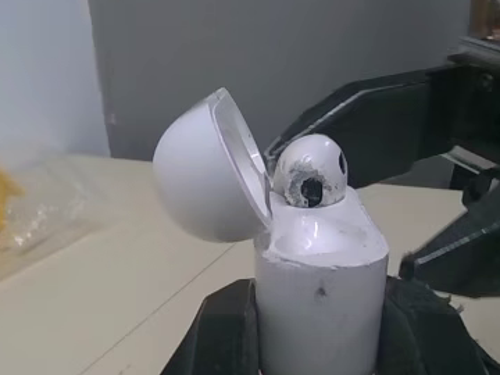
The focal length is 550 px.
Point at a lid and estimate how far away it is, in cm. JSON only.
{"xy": [209, 167], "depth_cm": 7.9}
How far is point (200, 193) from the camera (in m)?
0.08
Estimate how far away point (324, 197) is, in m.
0.08
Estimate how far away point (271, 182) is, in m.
0.09
